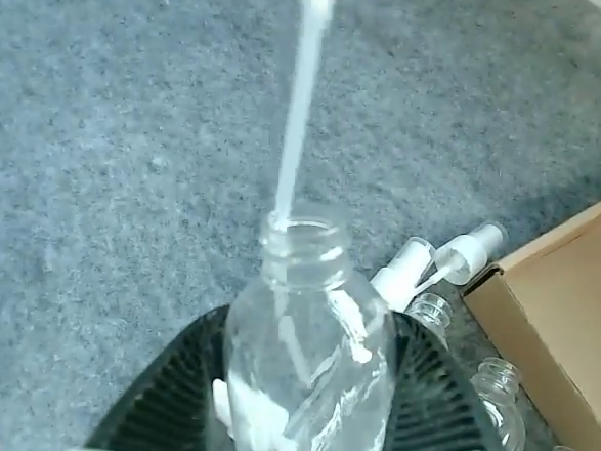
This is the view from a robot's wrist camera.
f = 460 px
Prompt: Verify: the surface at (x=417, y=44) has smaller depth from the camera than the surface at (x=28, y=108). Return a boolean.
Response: false

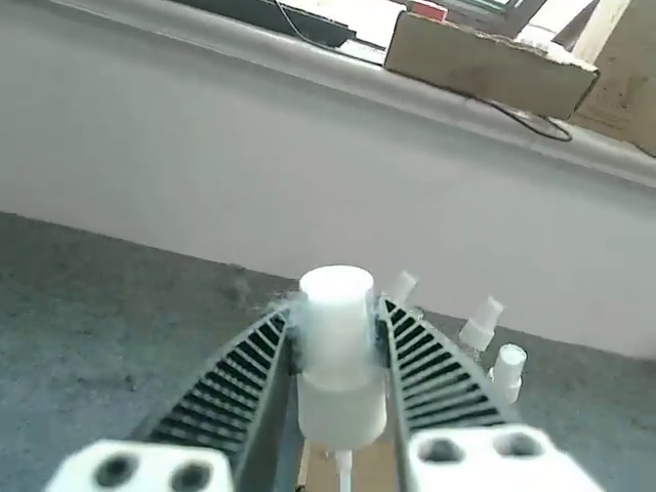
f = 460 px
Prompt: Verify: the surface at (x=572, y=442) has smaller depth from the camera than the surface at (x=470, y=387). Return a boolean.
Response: false

